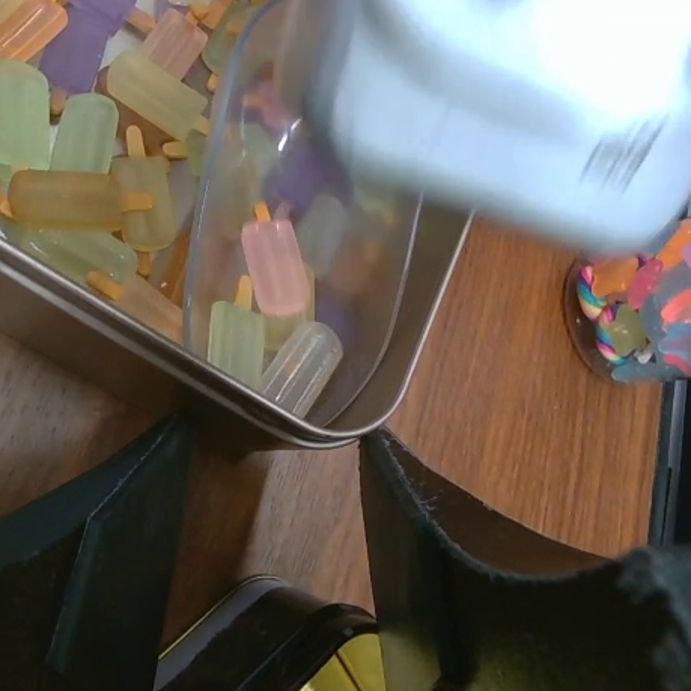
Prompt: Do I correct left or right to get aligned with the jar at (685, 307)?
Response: right

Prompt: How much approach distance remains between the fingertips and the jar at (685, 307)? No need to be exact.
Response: around 7 centimeters

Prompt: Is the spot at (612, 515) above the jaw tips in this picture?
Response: no

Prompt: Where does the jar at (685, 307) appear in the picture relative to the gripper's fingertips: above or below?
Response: above

